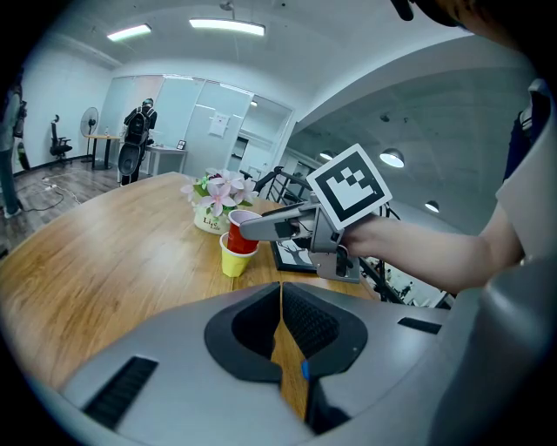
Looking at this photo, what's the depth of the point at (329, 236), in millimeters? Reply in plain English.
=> The point at (329, 236) is at a depth of 138 mm.
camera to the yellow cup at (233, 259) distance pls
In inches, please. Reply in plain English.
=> The depth of the yellow cup at (233, 259) is 8.9 in.
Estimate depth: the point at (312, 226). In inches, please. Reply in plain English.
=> The point at (312, 226) appears at a camera distance of 6.0 in.
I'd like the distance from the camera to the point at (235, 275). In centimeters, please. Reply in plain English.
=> The z-distance from the camera to the point at (235, 275) is 25.5 cm.
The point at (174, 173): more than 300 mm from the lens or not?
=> Yes.
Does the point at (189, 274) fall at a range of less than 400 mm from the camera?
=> Yes.
